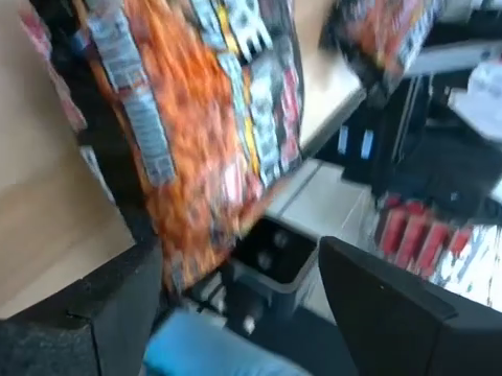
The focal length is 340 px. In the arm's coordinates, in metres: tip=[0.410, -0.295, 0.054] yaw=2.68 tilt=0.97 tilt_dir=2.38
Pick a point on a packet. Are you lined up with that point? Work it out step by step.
Packet: at (174, 69)
Going straight down, the gripper lands at: (196, 228)
Offset right in the picture ≈ -0.001 m
Offset up in the picture ≈ 0.054 m
Picture right, in the arm's axes = (cos(yaw), sin(yaw)) = (cos(2.68), sin(2.68)) = (-0.895, 0.445)
Picture up, in the arm's axes = (-sin(yaw), cos(yaw)) = (-0.445, -0.895)
Move = offset right × picture right + offset up × picture up = -0.001 × (-0.895, 0.445) + 0.054 × (-0.445, -0.895) = (-0.023, -0.049) m
Goal = tip + move = (0.410, -0.295) + (-0.023, -0.049) = (0.387, -0.344) m
Distance to move = √((-0.023)² + (-0.049)²) = 0.054 m
Lined up (within 0.02 m)? 0.054 ≥ 0.02, so no
